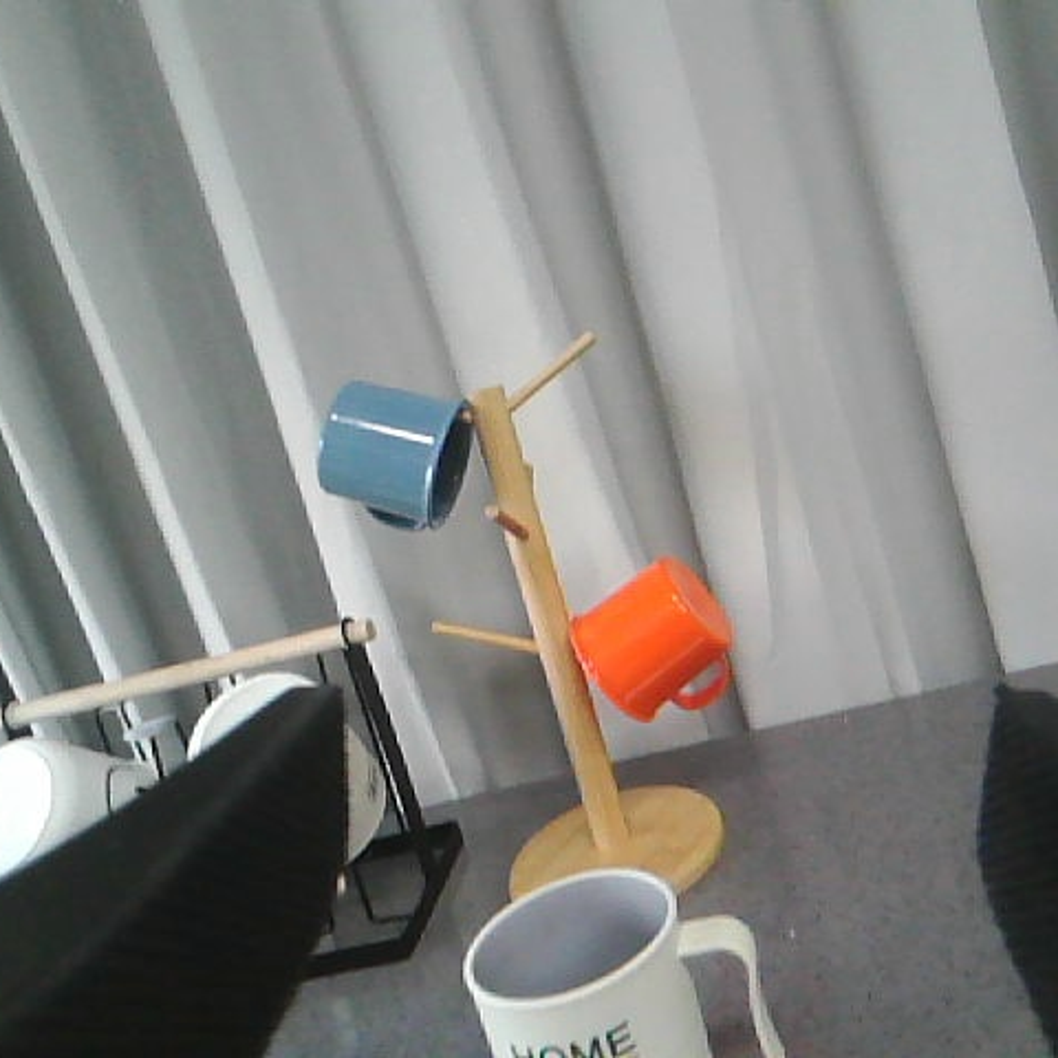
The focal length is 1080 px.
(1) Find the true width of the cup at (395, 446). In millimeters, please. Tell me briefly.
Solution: The width across the cup at (395, 446) works out to 80 mm.
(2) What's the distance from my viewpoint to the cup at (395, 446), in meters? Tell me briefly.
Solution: The cup at (395, 446) appears at a camera distance of 0.597 m.
